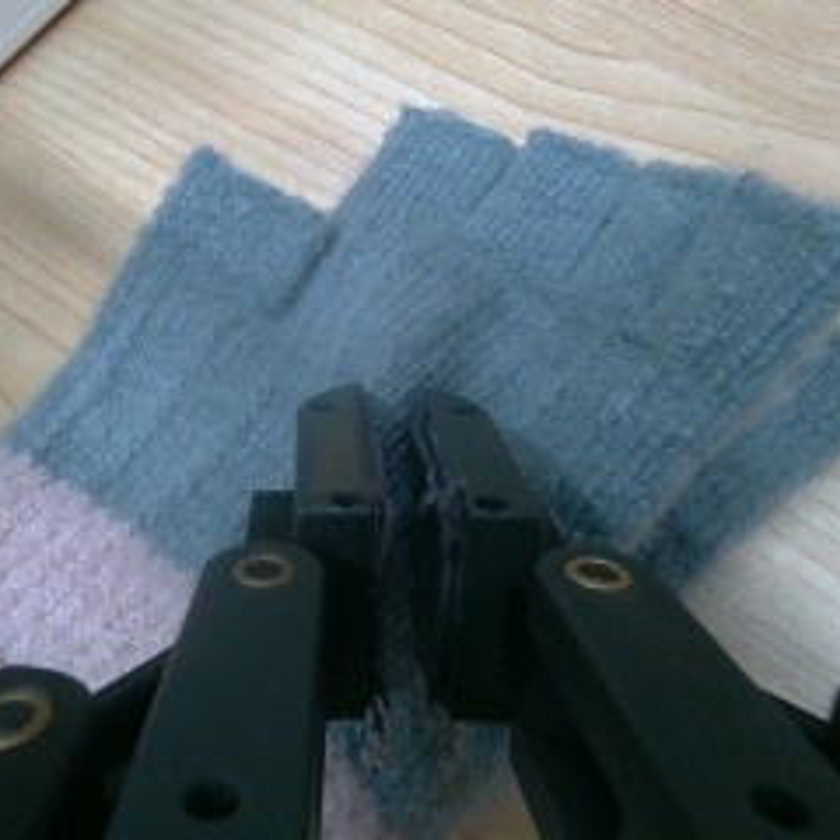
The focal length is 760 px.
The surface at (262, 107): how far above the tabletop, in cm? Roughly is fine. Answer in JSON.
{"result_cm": 0}
